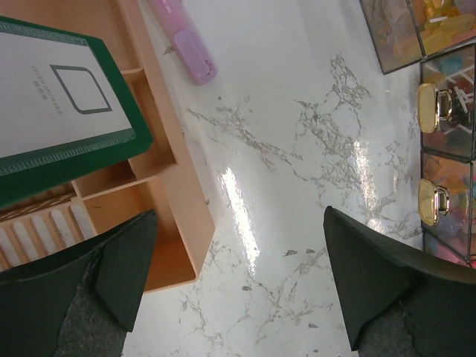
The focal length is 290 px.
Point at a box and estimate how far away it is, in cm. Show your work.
Position in the image: (447, 102)
Opposite edges: (446, 53), (446, 154)
Span in pixels = 154 - 53 = 101 px
True span ≈ 8.1 cm
Depth = focal length * true span / span in pixels = 290 * 8.1 / 101 = 23.3 cm
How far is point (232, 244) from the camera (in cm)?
30.4
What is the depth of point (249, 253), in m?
0.305
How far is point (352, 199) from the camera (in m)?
0.286
